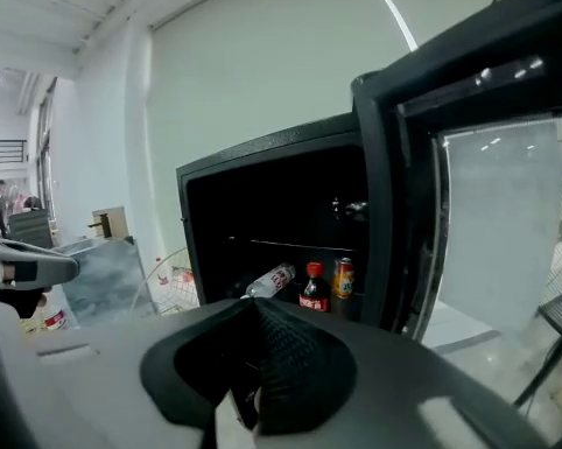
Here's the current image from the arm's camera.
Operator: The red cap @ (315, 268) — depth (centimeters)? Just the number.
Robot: 31.9
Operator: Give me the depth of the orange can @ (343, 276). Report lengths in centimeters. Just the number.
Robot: 43.5
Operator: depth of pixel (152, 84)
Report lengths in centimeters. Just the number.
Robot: 86.9
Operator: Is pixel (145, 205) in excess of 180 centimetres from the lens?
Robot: no
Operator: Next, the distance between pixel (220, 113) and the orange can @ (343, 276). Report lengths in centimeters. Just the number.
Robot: 98.7
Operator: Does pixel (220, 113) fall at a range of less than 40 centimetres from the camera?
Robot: no
